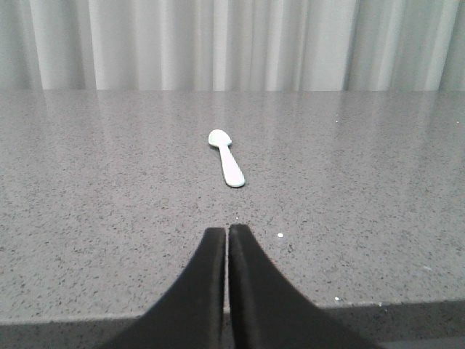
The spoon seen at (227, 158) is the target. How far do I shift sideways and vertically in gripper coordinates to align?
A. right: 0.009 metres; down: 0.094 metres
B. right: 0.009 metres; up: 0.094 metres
A.
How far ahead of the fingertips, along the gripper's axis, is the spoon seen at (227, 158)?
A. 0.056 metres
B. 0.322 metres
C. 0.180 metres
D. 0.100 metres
B.
